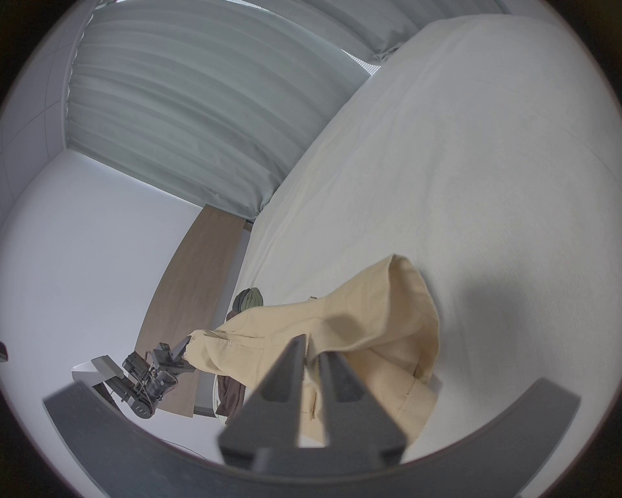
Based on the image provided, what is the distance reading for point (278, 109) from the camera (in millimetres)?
819

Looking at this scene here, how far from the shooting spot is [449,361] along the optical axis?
10.0 cm

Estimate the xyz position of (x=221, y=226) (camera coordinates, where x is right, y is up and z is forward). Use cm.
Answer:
(-74.0, 18.6, 127.8)

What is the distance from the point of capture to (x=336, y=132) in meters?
0.635

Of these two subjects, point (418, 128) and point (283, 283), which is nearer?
point (418, 128)

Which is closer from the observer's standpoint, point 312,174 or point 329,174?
point 329,174

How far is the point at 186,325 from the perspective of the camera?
788mm

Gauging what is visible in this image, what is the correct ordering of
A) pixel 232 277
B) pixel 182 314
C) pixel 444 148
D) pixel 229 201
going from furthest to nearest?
1. pixel 229 201
2. pixel 232 277
3. pixel 182 314
4. pixel 444 148

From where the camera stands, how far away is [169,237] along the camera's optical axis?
3.421ft

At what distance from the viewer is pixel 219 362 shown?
0.719 ft

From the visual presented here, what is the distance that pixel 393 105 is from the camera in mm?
328

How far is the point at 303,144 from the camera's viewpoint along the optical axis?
100.5 cm

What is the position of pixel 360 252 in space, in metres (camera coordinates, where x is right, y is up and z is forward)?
(0.075, -0.005, 0.252)

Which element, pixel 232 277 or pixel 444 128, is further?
pixel 232 277

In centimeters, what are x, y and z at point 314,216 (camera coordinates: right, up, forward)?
(0.9, 8.9, 45.0)

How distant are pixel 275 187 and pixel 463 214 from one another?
125.0cm

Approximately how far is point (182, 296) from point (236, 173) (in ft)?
3.067

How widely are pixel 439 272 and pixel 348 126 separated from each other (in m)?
0.628

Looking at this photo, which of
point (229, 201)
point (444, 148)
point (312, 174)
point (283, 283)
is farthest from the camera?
point (229, 201)

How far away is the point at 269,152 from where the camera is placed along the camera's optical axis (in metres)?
1.036

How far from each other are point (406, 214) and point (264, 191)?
1243mm

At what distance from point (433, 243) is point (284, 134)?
1.123m

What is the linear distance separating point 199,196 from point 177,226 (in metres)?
0.307
